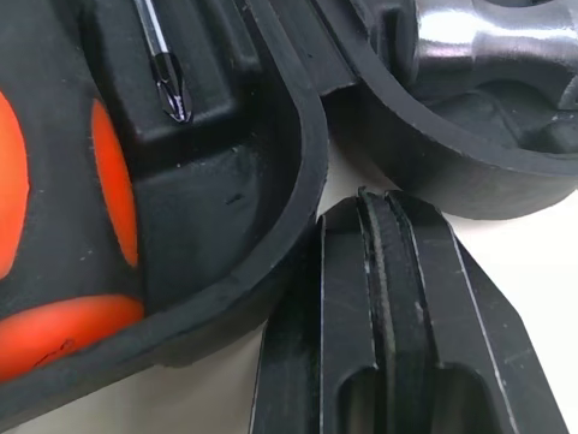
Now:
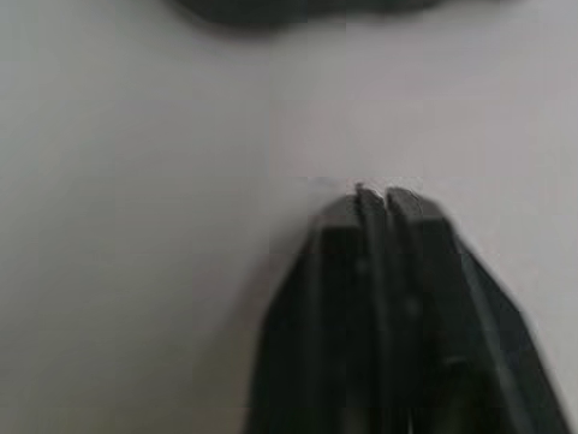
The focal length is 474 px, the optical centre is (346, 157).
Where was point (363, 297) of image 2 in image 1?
on the gripper
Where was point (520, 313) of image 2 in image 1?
on the gripper
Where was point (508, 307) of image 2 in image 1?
on the gripper
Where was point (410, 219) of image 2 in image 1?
on the gripper
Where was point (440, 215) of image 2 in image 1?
on the gripper
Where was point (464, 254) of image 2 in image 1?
on the gripper
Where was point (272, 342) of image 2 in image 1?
on the gripper
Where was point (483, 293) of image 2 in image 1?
on the gripper
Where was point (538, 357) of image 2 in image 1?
on the gripper
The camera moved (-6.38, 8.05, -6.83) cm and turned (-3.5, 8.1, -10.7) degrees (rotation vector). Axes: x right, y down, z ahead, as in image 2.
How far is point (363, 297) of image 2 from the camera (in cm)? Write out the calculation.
Same point in image 1: it moves with the camera, so can't triangulate
Estimated depth ≈ 6.3 cm
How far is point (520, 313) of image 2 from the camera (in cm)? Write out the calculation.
Same point in image 1: it moves with the camera, so can't triangulate
Estimated depth ≈ 6.5 cm
